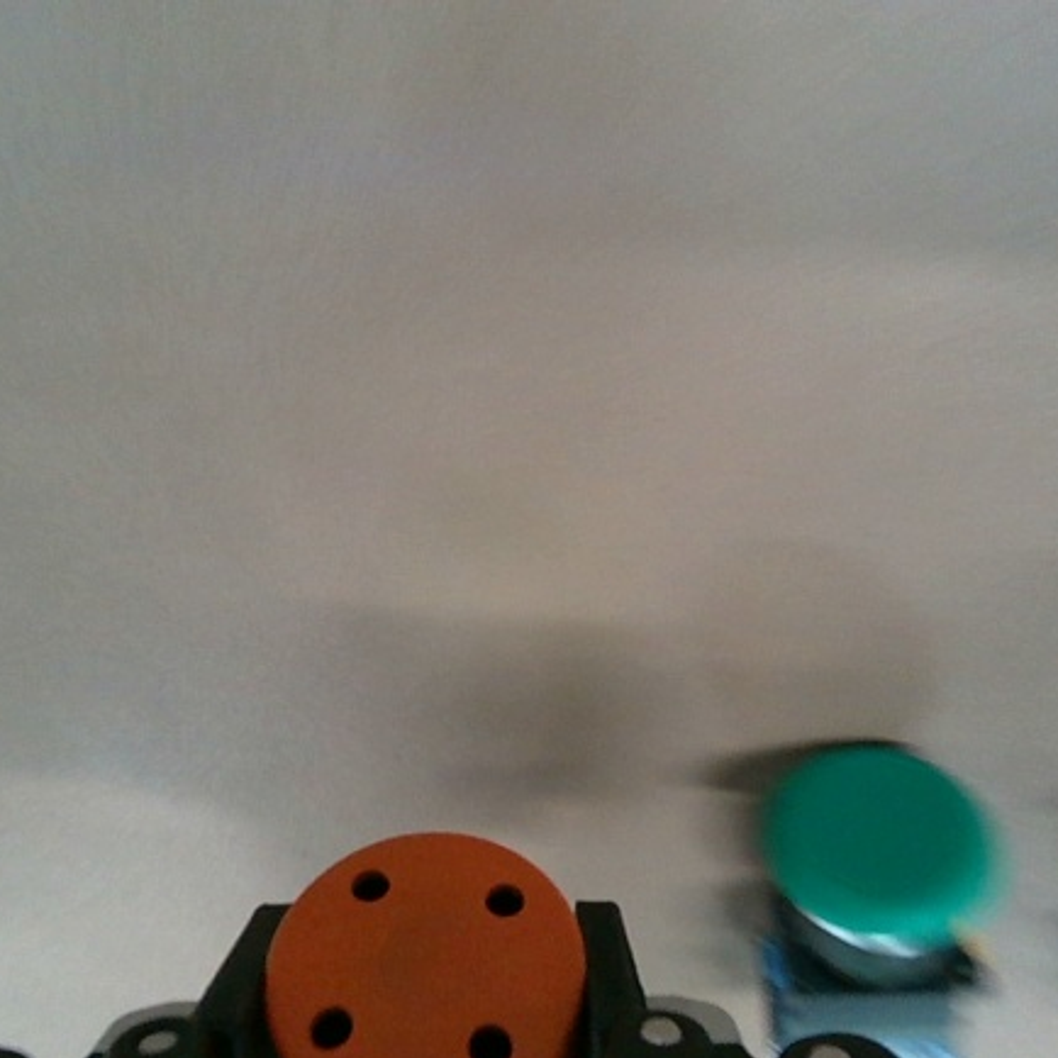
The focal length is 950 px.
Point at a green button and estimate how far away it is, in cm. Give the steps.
Location: (876, 839)
Edges: (767, 823), (993, 859)
Apparent size = √((993 − 767)² + (859 − 823)²) = 229 px
True size ≈ 3.7 cm
Depth = focal length × true size / apparent size = 950 × 3.7 / 229 = 15.3 cm
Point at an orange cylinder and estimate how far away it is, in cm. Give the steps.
Location: (427, 964)
Edges: (266, 1001), (581, 1001)
Apparent size = 581 − 266 = 315 px
True size ≈ 4.2 cm
Depth = focal length × true size / apparent size = 950 × 4.2 / 315 = 12.7 cm
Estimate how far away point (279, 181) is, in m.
0.121
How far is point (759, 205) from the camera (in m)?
0.119
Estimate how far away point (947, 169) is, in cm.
11.5
